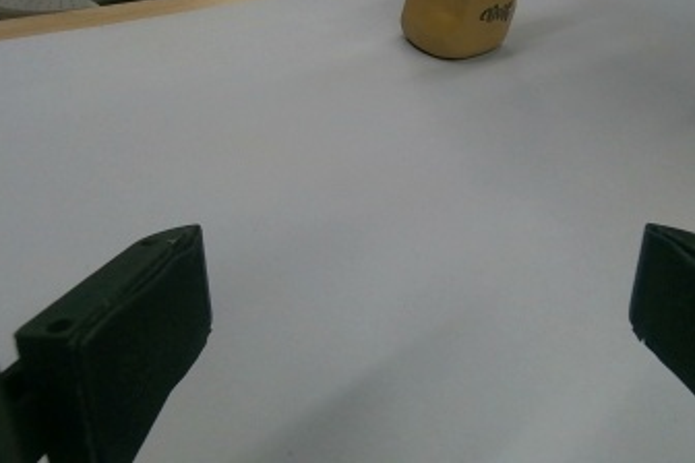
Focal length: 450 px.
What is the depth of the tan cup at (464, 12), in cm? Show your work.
Actual size ≈ 7.7 cm
Edge pixels: (404, 12), (511, 12)
Size in pixels = 511 - 404 = 107 px
Depth = focal length × actual size / size in pixels = 450 × 7.7 / 107 = 32.4 cm
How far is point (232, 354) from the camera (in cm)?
15.4
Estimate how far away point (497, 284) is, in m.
0.185
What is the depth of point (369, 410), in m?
0.144
